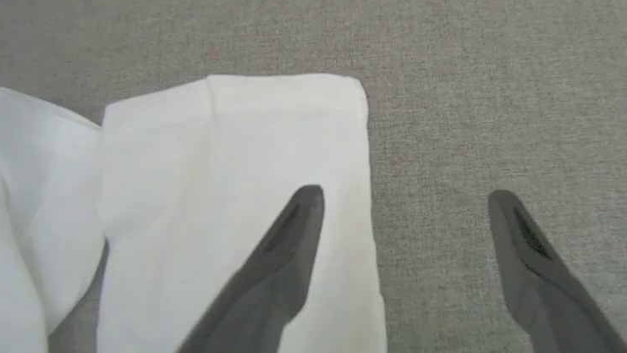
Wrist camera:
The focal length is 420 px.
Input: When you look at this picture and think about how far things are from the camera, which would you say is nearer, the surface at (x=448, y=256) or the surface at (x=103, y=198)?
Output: surface at (x=448, y=256)
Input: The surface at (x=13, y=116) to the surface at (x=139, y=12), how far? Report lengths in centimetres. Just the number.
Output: 6.8
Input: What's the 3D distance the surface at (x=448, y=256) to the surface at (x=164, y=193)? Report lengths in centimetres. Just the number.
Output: 10.8
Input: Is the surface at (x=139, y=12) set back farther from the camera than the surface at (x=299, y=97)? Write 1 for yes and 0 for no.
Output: 1
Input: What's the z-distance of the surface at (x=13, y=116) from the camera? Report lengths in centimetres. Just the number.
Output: 17.2
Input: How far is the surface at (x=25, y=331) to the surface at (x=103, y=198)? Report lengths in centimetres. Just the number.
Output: 4.9
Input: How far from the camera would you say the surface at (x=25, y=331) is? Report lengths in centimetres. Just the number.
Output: 15.6
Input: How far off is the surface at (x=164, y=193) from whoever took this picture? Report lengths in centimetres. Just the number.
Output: 17.0
